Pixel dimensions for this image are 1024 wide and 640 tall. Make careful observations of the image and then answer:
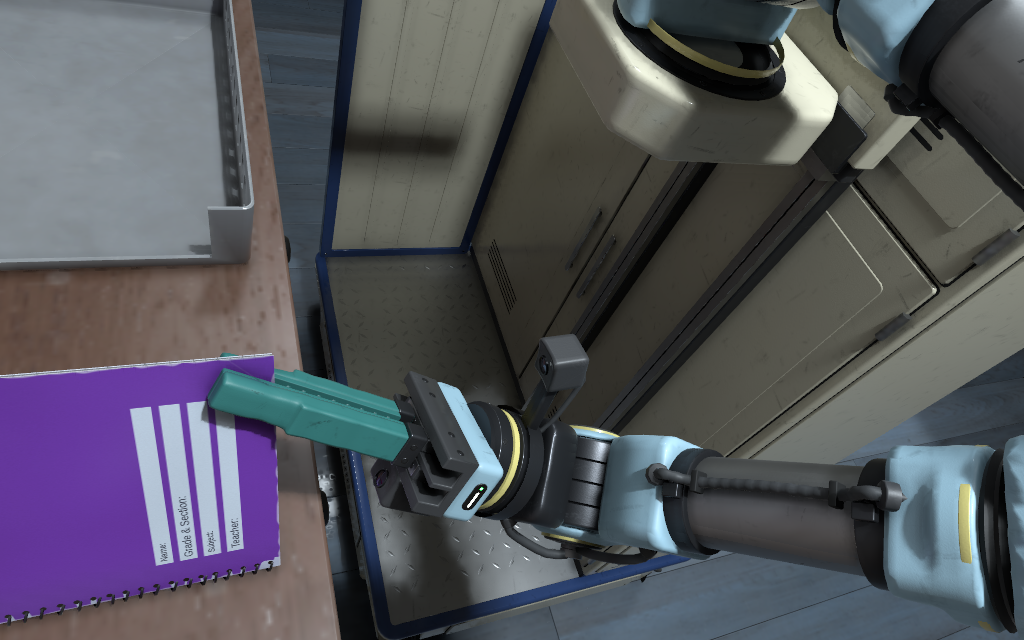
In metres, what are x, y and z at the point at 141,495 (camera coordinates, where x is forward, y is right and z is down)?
(0.313, -0.181, 0.086)

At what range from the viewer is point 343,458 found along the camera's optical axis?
1.161 m

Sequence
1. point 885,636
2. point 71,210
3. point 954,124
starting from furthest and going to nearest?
1. point 885,636
2. point 71,210
3. point 954,124

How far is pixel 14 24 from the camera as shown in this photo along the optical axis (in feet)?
1.864

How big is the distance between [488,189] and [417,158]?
179 millimetres

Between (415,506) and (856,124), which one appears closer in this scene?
(415,506)

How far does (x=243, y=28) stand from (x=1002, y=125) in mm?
666

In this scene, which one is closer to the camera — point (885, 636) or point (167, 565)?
point (167, 565)

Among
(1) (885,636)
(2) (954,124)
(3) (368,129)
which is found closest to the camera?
(2) (954,124)

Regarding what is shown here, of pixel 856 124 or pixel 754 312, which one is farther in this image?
pixel 754 312

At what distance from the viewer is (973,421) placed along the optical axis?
6.240 feet

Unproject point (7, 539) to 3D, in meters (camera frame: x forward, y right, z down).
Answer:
(0.297, -0.234, 0.102)

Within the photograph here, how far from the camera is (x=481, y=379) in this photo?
127.4cm

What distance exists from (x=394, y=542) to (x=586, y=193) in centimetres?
63.2

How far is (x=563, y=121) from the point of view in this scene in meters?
1.021

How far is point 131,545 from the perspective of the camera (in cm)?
32.5

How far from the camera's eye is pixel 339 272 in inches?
52.20

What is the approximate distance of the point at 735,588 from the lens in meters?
1.347

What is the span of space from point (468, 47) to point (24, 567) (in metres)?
0.932

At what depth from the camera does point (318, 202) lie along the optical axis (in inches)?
64.65

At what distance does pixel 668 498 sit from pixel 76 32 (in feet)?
2.121

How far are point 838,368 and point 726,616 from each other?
91.3 cm

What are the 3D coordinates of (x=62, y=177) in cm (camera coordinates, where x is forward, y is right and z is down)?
(48.8, -34.2, -10.8)
